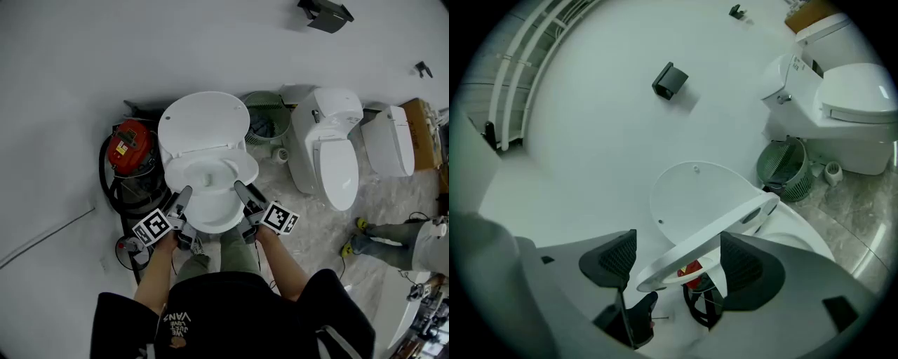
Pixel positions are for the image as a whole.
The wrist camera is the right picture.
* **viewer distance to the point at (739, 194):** 33.0 cm
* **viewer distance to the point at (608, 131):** 60.1 cm
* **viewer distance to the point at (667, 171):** 37.0 cm
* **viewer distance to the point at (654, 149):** 64.4 cm
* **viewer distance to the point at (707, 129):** 60.3 cm
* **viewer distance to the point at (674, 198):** 38.9 cm
